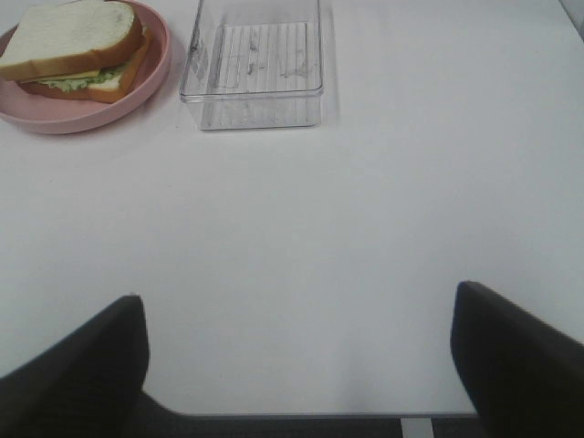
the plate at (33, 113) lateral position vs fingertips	Left: 25.3 centimetres
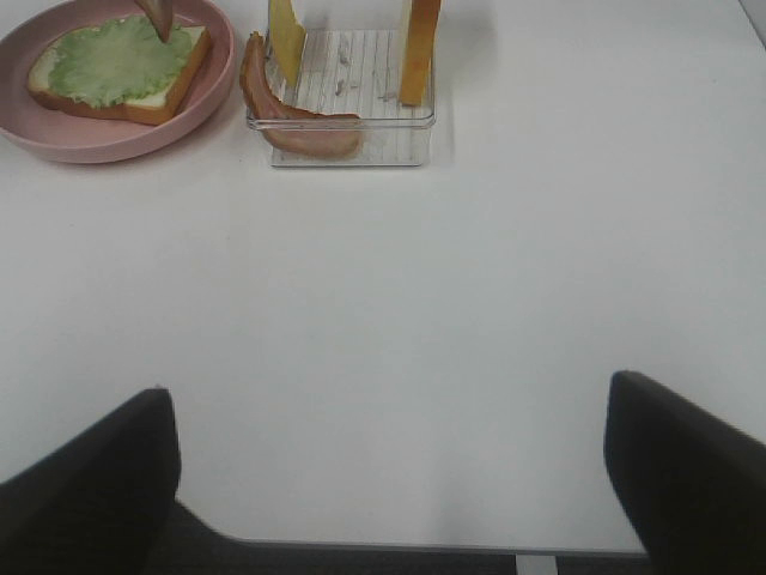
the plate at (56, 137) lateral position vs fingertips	Left: 24.2 centimetres
